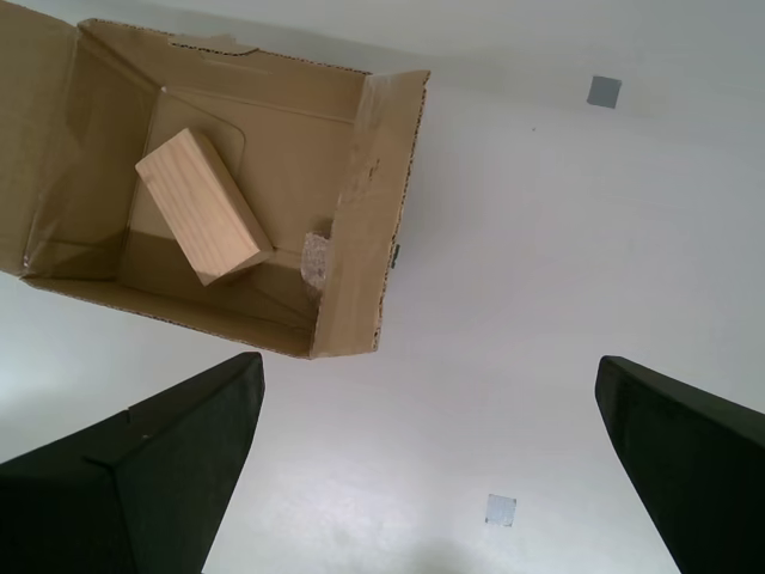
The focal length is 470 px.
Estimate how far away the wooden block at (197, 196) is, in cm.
41.0
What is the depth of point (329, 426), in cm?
42.7
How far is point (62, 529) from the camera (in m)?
0.049
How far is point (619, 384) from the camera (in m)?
0.097
